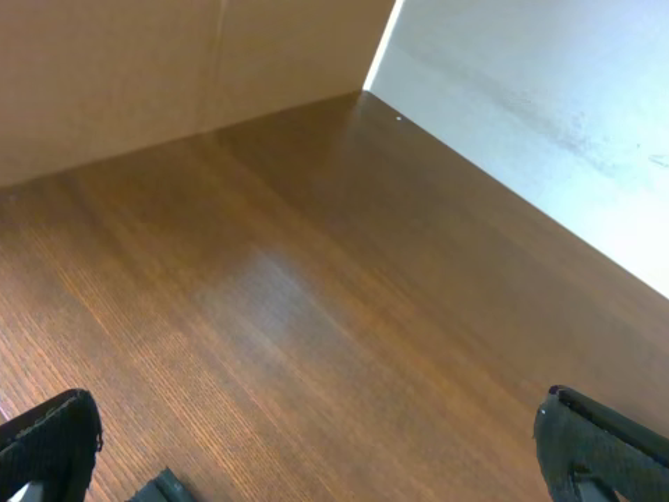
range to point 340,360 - 18.1 in
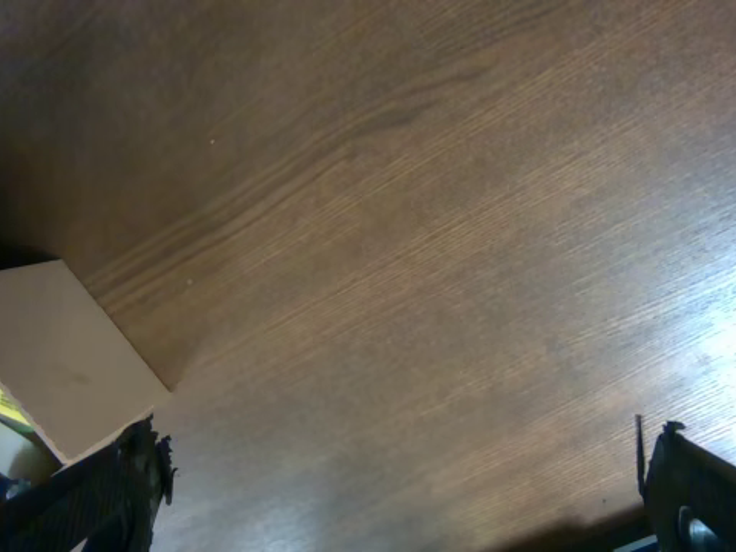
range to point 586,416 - 13.1 in
